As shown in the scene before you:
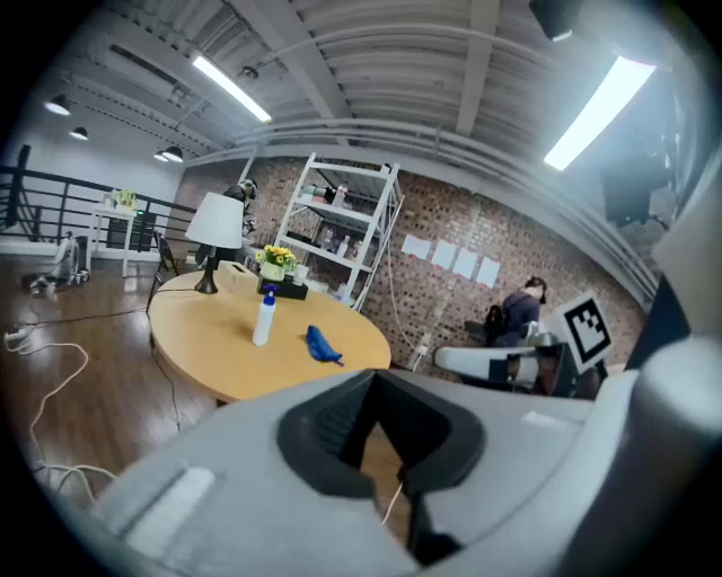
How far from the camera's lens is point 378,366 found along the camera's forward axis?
0.510 m

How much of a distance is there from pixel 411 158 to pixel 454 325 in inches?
84.41

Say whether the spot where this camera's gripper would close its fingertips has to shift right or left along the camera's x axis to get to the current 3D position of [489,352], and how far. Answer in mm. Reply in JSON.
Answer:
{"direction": "right", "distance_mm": 103}

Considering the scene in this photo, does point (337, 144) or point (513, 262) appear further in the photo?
point (337, 144)

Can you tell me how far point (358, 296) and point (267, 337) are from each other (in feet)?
5.249

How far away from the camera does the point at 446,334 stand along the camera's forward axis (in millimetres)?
1785

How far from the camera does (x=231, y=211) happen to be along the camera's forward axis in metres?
0.445

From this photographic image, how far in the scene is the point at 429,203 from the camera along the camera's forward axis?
1835 millimetres

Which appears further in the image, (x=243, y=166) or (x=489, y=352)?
(x=243, y=166)

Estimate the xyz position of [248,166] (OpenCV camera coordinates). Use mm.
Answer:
(-2255, -2250, 2416)

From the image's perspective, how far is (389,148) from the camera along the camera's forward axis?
1928 millimetres

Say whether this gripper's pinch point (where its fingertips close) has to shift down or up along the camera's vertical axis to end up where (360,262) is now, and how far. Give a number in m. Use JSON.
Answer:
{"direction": "up", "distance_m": 0.249}

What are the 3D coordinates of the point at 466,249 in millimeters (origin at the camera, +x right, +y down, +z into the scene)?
(1092, -407, 1745)

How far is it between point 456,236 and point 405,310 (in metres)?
1.026

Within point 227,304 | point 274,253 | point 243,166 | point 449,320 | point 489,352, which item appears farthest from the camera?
point 243,166

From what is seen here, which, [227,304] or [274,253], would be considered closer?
[227,304]

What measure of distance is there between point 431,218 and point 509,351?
1990 millimetres

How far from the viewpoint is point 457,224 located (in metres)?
1.765

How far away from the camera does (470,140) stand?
128.0cm

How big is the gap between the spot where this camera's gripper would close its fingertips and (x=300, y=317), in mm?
610

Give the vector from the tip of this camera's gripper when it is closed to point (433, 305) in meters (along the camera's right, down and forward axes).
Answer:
(0.711, 0.172, 1.713)

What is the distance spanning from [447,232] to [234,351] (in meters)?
2.041

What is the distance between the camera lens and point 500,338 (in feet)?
3.811

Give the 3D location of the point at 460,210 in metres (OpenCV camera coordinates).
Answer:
(1.067, -0.882, 1.754)

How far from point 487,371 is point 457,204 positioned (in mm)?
2143

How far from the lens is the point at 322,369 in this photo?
1.313 feet

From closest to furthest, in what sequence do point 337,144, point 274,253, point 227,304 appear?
1. point 227,304
2. point 274,253
3. point 337,144
